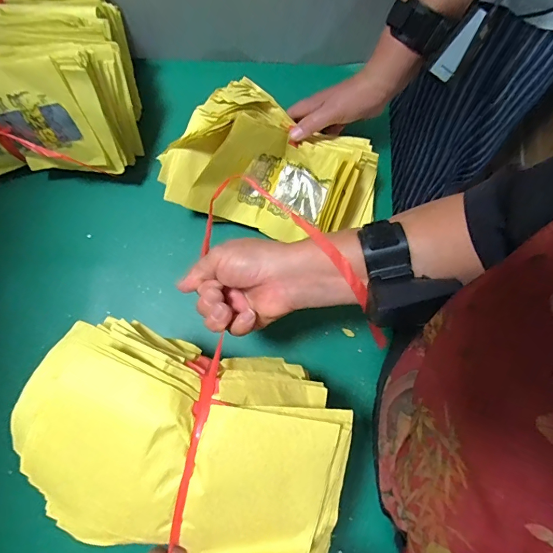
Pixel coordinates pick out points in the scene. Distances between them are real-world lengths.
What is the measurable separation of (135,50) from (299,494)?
588 millimetres

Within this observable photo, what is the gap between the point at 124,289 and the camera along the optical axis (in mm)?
514

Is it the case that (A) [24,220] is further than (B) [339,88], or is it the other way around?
(A) [24,220]

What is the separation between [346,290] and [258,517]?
182 mm

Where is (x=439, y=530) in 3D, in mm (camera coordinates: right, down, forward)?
(88, 137, 213)

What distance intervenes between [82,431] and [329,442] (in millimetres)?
174

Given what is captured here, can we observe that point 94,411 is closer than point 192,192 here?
Yes

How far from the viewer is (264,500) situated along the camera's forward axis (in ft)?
0.926

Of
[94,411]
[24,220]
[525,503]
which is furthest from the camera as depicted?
[24,220]

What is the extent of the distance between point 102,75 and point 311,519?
48.7 centimetres

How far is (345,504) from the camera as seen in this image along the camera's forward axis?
0.461 metres

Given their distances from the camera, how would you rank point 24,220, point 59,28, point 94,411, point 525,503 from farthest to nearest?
point 24,220, point 59,28, point 94,411, point 525,503

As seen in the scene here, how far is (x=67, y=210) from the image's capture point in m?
0.537

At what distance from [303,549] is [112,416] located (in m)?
0.171

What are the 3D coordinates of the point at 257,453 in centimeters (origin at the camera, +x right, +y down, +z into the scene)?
(-1.4, 12.3, 27.5)

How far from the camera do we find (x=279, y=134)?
455 mm

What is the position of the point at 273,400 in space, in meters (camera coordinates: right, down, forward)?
(-0.002, 0.098, 0.313)

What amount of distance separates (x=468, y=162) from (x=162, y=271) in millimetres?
770

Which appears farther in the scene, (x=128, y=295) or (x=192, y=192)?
(x=128, y=295)

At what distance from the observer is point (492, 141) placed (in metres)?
0.860

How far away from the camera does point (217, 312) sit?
1.110ft

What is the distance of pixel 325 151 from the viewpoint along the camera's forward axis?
46.8cm

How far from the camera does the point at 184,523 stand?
0.283 m
